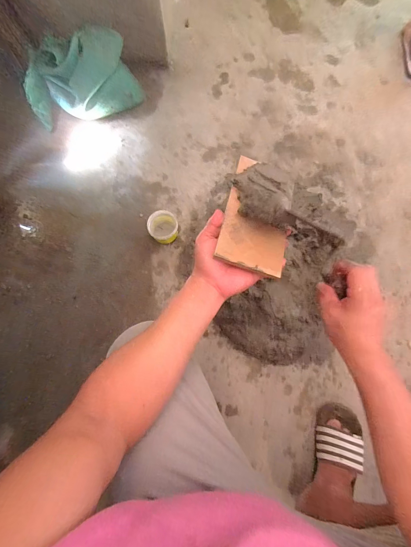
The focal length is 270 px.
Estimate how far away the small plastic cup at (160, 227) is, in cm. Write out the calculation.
Edge pixels: (162, 210), (162, 244)
Actual size ≈ 9.5 cm
Apparent size = 244 - 210 = 34 px
Depth = focal length × actual size / apparent size = 270 × 9.5 / 34 = 75.4 cm
